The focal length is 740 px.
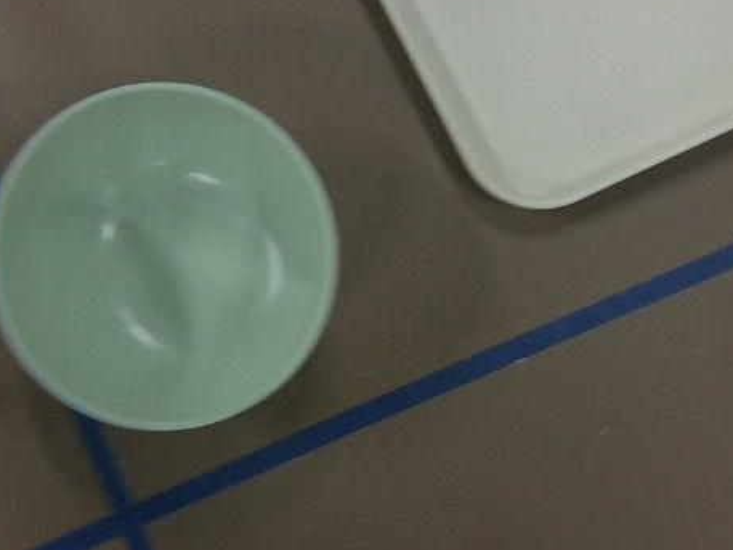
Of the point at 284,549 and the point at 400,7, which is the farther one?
the point at 400,7

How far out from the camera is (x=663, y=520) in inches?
11.81

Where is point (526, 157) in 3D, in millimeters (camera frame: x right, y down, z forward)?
(68, -50, 317)

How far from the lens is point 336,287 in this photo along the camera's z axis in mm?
317

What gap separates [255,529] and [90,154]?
166 millimetres

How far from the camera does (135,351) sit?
30.2cm

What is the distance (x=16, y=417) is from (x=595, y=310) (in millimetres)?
249

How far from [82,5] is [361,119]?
0.457 feet

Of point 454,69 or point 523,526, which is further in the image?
point 454,69

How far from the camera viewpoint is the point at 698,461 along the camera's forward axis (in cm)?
30.2

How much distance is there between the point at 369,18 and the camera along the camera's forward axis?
32.9cm

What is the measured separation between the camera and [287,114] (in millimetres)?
325

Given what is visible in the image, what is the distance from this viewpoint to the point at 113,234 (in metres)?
0.31

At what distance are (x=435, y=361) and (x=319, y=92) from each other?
127 millimetres

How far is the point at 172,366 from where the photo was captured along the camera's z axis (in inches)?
11.84

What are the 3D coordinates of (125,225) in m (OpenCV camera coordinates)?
(-0.099, -0.021, 0.307)

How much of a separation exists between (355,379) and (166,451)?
85 mm

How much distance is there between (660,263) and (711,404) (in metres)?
0.06

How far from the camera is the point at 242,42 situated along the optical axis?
33.1 centimetres

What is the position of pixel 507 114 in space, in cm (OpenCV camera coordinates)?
(6.1, -6.9, 32.0)
